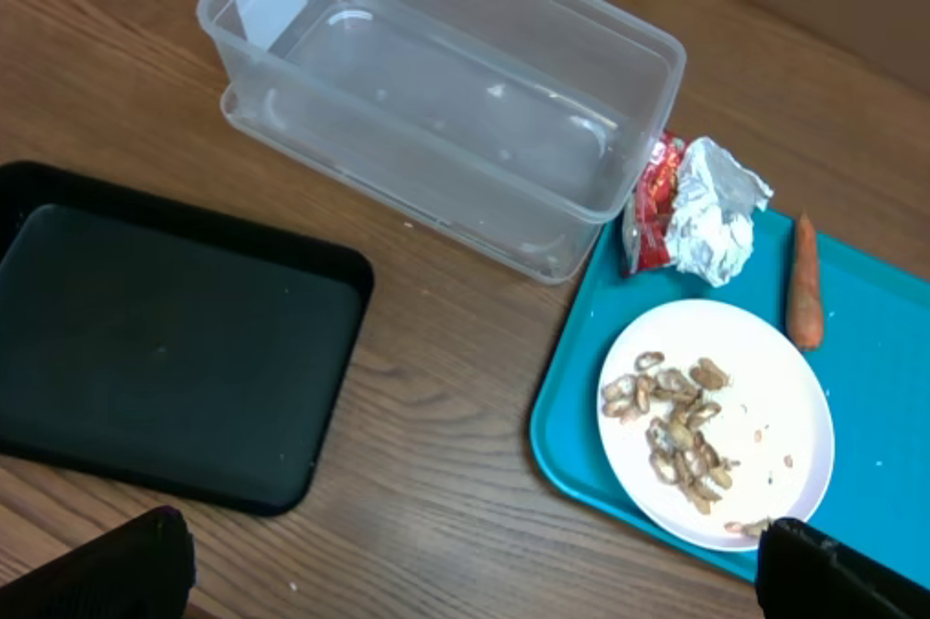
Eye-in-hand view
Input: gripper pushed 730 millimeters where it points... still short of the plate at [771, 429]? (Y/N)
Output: N.
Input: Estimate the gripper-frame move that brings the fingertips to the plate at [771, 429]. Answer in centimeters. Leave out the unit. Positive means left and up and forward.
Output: (-22.4, -19.3, 30.2)
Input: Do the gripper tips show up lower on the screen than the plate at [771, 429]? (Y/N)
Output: Y.
